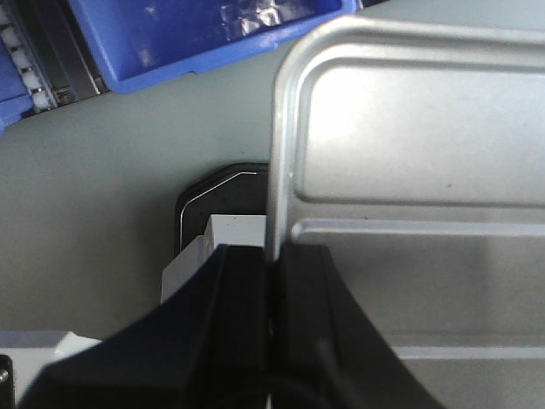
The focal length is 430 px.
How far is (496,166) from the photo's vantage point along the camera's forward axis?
0.435 ft

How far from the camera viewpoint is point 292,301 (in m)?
0.090

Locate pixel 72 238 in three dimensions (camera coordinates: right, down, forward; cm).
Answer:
(-48.0, 8.1, 103.8)

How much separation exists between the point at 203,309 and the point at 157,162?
2.972 ft

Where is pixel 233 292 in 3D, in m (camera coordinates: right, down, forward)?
(-0.009, 0.020, 0.097)

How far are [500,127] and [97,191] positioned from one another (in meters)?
0.969

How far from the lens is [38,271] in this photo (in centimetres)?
110.6

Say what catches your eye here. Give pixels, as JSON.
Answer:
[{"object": "blue bin", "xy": [203, 32]}]

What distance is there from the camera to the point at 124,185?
0.980 metres

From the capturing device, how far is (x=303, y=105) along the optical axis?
12.1cm

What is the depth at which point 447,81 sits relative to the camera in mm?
124

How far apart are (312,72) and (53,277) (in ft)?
3.799

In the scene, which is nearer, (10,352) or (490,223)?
(490,223)

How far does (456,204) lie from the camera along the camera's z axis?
0.135 metres

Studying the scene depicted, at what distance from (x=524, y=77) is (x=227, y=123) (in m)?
0.863

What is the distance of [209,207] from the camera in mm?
876

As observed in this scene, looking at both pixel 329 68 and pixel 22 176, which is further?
pixel 22 176

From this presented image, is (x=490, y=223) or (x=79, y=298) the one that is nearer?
(x=490, y=223)
